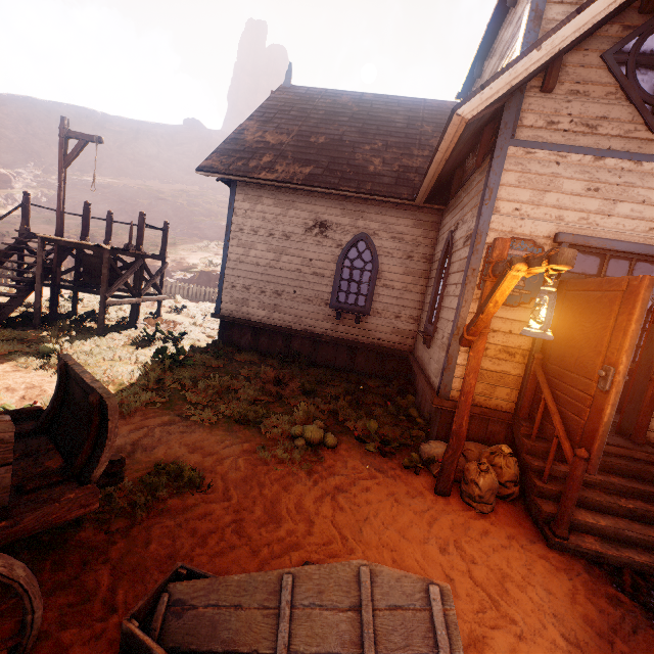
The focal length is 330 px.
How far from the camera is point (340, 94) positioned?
13164 millimetres

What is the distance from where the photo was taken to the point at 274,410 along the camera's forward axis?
6137 millimetres

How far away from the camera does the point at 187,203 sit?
47.9 metres

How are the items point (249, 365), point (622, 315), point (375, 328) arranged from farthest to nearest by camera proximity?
point (375, 328), point (249, 365), point (622, 315)

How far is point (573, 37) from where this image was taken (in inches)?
156

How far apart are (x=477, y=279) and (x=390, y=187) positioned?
471 centimetres

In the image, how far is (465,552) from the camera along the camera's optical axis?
3.43 metres

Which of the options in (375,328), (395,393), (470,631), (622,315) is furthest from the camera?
(375,328)

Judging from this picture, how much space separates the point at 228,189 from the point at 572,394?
66.6 metres

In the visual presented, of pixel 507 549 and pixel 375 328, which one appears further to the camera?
pixel 375 328

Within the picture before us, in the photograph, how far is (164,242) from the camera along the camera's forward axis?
11.4 meters

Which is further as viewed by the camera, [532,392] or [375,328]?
[375,328]

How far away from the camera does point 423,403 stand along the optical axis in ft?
23.1

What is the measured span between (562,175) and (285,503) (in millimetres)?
5809

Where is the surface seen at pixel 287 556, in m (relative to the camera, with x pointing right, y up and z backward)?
(-0.36, -2.08, -2.96)

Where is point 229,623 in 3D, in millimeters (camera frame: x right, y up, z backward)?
(-621, -1890, -2082)

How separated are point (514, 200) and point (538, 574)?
4705 mm

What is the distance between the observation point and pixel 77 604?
7.52 ft

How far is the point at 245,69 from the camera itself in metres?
79.4

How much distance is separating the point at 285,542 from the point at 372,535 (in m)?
0.91

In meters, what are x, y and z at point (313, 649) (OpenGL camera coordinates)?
(-0.08, -1.95, -1.97)

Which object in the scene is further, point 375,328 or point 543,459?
point 375,328

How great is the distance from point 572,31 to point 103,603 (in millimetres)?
7290
